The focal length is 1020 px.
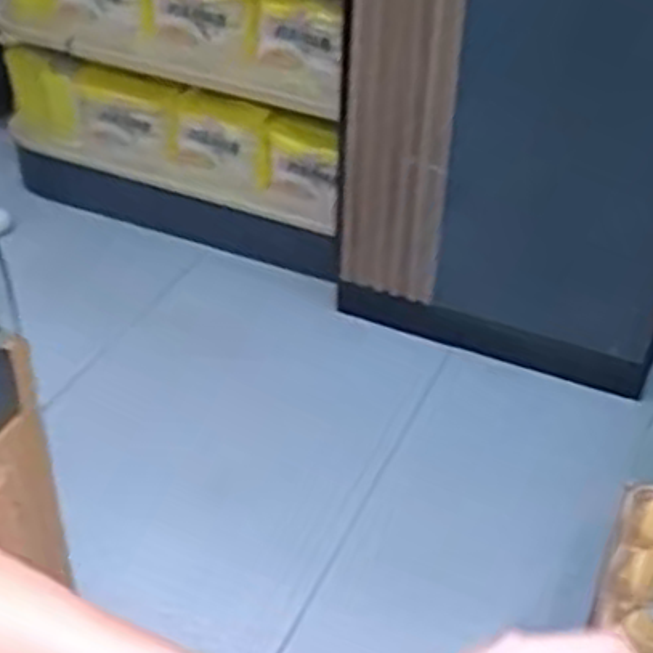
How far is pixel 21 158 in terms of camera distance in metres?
2.28

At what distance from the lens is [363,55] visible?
1818mm

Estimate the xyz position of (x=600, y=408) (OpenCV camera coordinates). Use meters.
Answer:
(0.512, 0.153, 1.860)

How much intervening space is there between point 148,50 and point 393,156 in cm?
53.0

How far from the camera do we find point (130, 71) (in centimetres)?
207.4

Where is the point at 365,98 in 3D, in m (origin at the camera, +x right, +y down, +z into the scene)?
(0.073, -0.415, 1.859)

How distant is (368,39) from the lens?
70.90 inches

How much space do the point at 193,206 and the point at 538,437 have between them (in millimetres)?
850

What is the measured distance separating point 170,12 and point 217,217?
41.5 cm

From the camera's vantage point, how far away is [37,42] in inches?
83.83

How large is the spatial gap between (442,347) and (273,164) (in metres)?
0.49

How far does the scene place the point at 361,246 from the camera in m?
1.99

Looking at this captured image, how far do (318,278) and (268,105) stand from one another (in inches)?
13.98

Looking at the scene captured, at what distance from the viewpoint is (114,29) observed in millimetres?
2005

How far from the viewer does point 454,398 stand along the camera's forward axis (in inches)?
78.42

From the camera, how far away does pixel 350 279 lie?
2.03 meters

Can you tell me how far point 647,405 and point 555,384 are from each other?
0.572ft

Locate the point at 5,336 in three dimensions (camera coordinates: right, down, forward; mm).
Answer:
(-340, 10, 1150)
